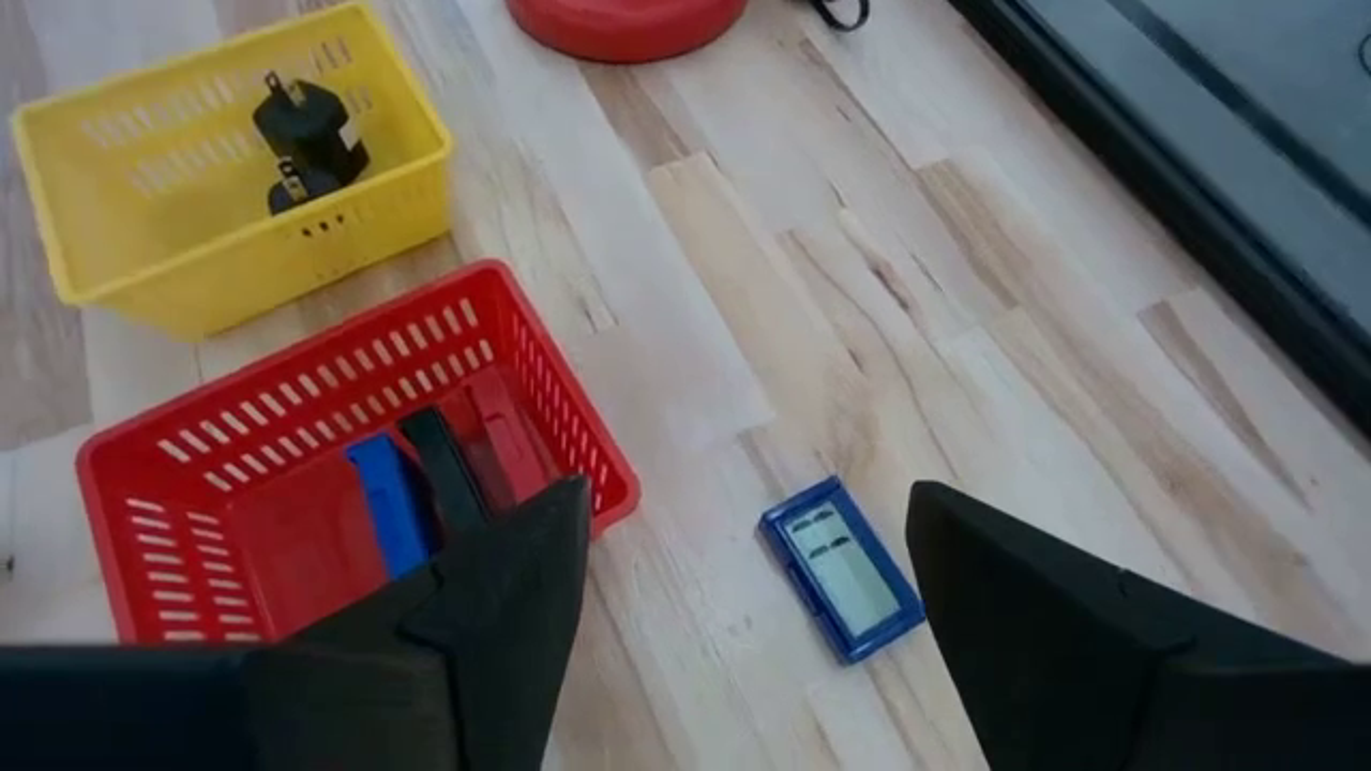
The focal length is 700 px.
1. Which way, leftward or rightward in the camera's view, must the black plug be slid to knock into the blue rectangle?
rightward
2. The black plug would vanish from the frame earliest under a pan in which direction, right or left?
right
